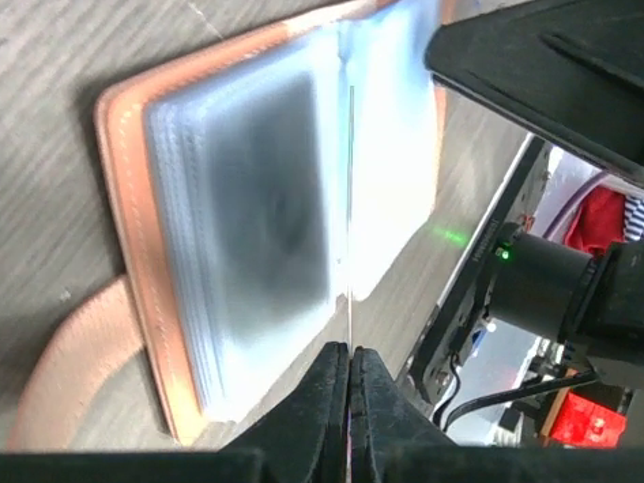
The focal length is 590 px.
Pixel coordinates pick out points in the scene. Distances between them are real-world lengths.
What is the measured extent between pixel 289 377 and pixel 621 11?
162 mm

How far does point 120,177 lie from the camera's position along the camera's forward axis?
11.7cm

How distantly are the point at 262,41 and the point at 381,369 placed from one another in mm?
80

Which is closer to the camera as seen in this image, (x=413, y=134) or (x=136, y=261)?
(x=136, y=261)

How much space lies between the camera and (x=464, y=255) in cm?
36.6

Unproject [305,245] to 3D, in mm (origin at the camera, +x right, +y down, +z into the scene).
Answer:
(-5, 1, 175)

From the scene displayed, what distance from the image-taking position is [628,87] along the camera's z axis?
169 millimetres

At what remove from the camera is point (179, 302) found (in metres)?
0.143

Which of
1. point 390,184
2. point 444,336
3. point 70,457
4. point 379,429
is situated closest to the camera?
point 70,457

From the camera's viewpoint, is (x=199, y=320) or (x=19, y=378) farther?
(x=199, y=320)

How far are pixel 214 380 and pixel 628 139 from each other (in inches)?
5.48

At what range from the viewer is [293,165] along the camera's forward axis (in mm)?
158

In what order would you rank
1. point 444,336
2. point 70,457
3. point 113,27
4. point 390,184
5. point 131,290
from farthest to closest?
point 444,336, point 390,184, point 131,290, point 113,27, point 70,457

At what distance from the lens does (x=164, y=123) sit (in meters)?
0.117

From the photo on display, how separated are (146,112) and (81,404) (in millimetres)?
65

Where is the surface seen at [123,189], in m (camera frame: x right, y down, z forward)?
(-0.039, -0.010, 0.119)

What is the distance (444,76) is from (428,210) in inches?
3.56

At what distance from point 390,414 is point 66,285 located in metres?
0.071

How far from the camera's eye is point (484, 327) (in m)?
0.445

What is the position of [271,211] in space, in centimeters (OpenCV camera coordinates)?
(-1.3, -0.8, 15.4)

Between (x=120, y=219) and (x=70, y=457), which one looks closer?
(x=70, y=457)

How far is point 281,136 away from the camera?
0.487ft

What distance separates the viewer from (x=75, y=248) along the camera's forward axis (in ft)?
0.394
